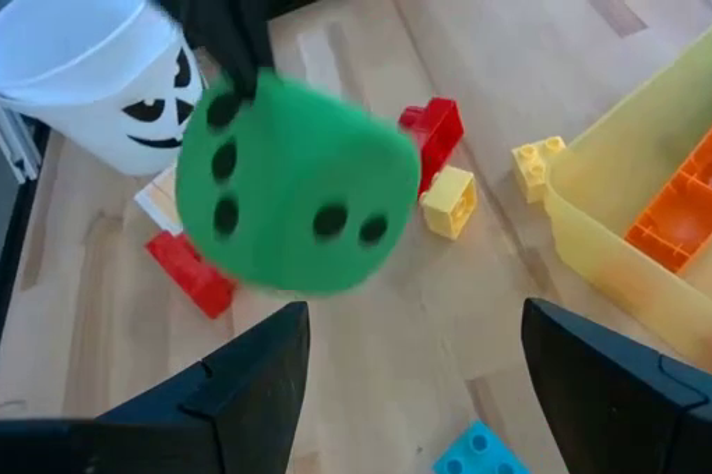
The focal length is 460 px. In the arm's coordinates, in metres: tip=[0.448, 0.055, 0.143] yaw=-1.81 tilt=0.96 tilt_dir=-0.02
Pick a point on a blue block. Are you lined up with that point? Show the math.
Blue block: pixel (479, 460)
Where the gripper would land if it went straight down: (483, 428)
Gap right in the picture ≈ -0.003 m
Gap up in the picture ≈ -0.013 m
Picture right, in the arm's axes = (cos(yaw), sin(yaw)) = (cos(-1.81), sin(-1.81)) = (-0.237, -0.972)
Picture up, in the arm's axes = (-sin(yaw), cos(yaw)) = (0.972, -0.237)
Move = gap right * picture right + gap up * picture up = -0.003 * (-0.237, -0.972) + (-0.013) * (0.972, -0.237) = (-0.012, 0.006) m
Goal = tip + move = (0.448, 0.055) + (-0.012, 0.006) = (0.436, 0.061) m
Length of the move = sqrt((-0.012)^2 + 0.006^2) = 0.013 m
Lined up (within 0.02 m)? 0.013 < 0.02, so yes
